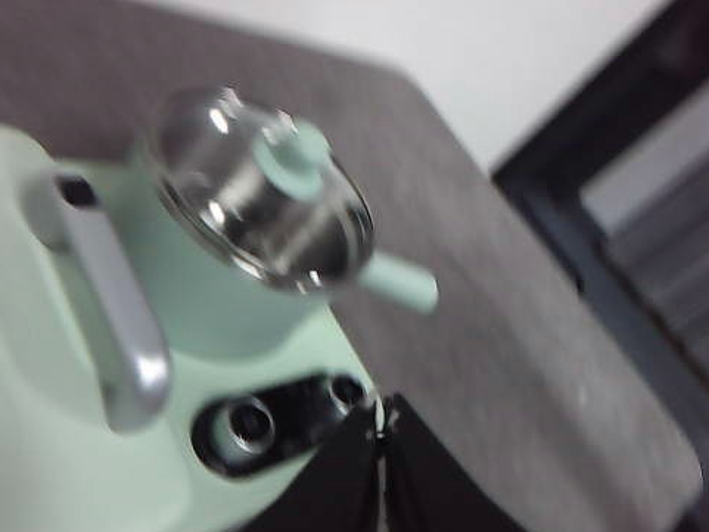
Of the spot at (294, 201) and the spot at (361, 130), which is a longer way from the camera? the spot at (361, 130)
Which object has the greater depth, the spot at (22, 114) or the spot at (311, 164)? the spot at (22, 114)
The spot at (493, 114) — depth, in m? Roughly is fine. approximately 1.38 metres
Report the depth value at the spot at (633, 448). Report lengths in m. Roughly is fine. approximately 0.78 metres
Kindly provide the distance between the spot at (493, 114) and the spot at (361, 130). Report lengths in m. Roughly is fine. approximately 0.60 metres
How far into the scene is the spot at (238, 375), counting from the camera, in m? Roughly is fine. approximately 0.42 metres
